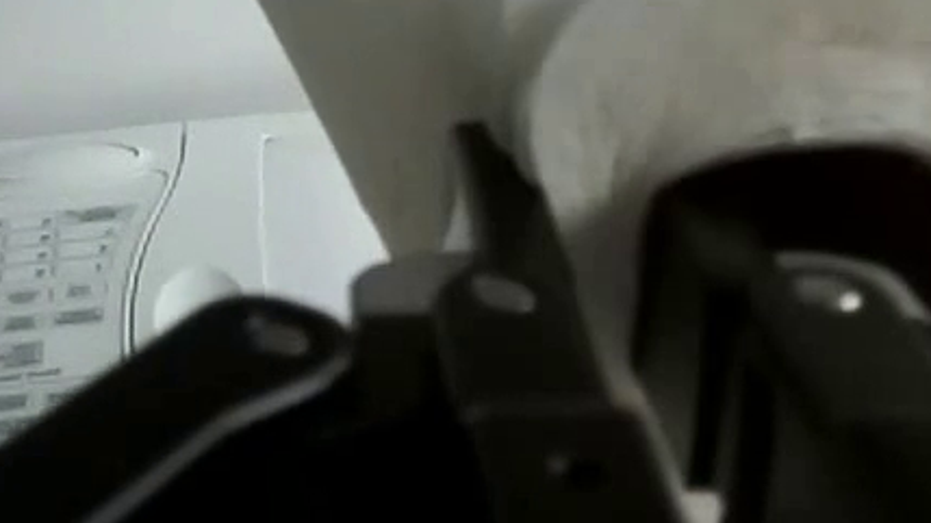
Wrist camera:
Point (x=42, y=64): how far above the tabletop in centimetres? 0 cm.
